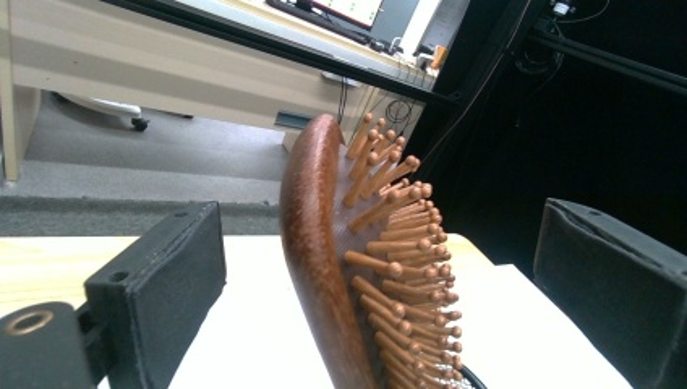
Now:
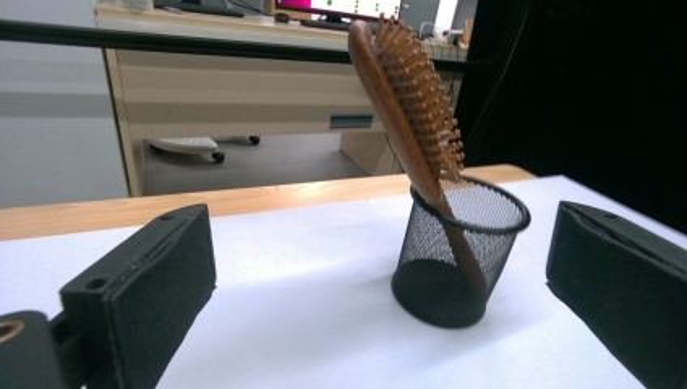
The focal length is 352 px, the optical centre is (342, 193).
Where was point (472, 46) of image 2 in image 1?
[440, 78]
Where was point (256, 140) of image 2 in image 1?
[190, 116]
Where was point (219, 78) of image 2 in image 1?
[152, 39]
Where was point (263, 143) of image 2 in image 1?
[197, 119]
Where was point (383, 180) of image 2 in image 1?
hidden
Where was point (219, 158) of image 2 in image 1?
[140, 125]
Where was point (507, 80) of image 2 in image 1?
[466, 121]
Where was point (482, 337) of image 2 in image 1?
out of view
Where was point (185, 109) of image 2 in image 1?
[100, 64]
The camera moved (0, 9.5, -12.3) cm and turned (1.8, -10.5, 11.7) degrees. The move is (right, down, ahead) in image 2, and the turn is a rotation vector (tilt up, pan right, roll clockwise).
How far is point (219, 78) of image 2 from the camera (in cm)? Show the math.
Match in image 1: (152, 39)
Lens distortion: small
Without the rotation = (152, 39) rotated by (-1.8, 10.5, -11.7) degrees = (207, 95)
Shift in y = 95 - 78 = 17 px
Pixels from centre = 95 - 193 = -98 px
Depth = (focal length · move down - pixels from centre · move ahead) / shift = (352 · 9.5 - (-98) · (-12.3)) / 17 = (3344 - 1205.4) / 17 = 2138.6 / 17 = 125.8 cm
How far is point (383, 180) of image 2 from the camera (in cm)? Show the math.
Match in image 1: hidden, so can't triangulate
Depth by eye ≈ 55.5 cm
